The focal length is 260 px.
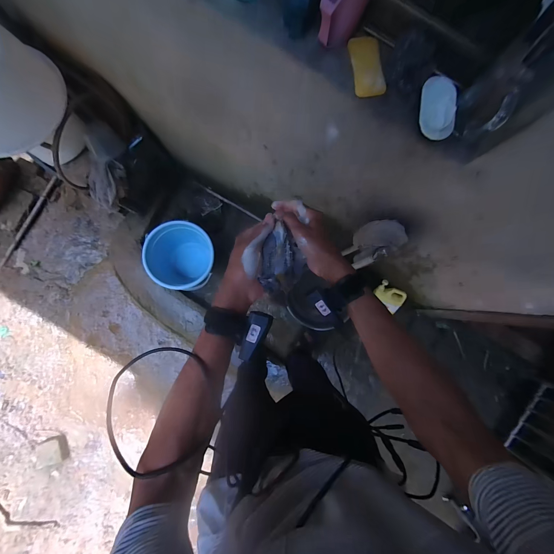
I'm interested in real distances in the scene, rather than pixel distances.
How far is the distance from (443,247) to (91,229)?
1.744 m

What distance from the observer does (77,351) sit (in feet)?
4.602

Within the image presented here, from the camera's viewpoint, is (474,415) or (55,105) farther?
(474,415)

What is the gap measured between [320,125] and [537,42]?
35.0cm

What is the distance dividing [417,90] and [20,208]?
1.953 meters

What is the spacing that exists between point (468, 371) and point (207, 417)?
158.4 centimetres

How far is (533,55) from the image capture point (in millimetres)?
328

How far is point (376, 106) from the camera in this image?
18.70 inches

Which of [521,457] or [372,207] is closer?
[372,207]

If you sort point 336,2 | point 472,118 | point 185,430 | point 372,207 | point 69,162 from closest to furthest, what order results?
point 185,430, point 336,2, point 472,118, point 372,207, point 69,162

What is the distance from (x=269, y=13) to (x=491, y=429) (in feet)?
6.098

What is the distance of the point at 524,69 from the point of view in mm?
344

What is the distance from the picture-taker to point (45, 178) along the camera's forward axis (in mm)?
1490

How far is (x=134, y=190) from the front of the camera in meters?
1.274

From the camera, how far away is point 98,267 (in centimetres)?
146.3

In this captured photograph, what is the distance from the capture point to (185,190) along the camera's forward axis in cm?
143.2

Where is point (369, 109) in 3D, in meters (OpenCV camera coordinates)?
(0.173, -0.312, 0.478)

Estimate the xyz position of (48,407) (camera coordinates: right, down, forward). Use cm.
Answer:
(-122.0, 70.0, 137.6)

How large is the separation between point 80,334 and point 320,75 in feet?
5.344

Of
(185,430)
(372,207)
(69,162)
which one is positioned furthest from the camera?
(69,162)

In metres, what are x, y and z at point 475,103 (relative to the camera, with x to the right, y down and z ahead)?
(0.325, -0.284, 0.421)

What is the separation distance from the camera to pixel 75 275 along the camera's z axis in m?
1.455

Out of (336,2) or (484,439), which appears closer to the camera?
(336,2)
